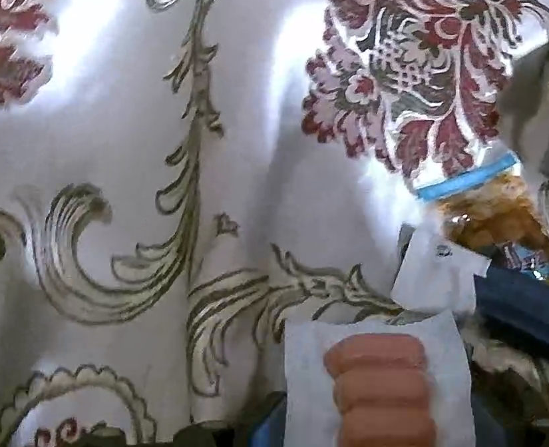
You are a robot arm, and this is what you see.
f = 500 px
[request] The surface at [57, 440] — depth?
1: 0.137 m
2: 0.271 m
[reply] 1
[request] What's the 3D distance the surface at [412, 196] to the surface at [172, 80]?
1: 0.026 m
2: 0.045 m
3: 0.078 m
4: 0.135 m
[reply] 4
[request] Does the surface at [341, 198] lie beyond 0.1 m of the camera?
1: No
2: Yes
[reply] 2
